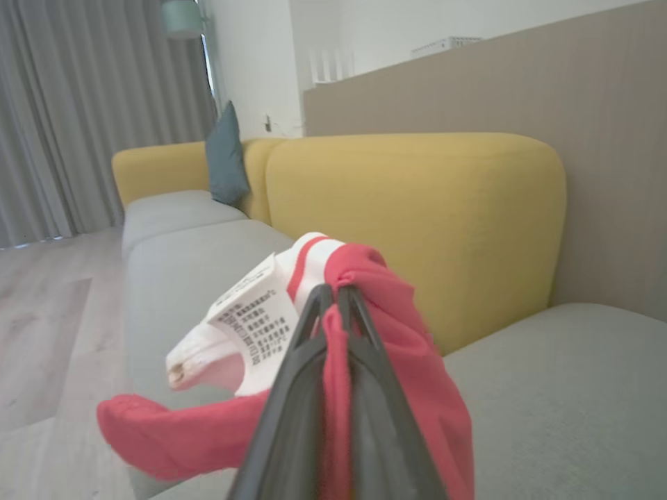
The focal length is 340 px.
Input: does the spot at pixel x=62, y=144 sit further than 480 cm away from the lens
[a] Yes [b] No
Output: [b]
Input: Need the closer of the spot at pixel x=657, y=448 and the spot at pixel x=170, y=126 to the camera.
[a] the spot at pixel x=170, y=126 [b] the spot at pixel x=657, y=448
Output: [b]
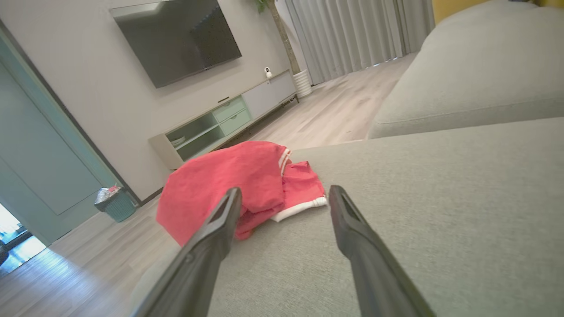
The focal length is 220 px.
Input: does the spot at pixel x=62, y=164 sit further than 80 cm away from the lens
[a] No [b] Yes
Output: [b]
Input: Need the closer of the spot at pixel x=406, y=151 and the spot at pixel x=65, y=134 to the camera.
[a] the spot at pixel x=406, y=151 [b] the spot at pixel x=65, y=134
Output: [a]
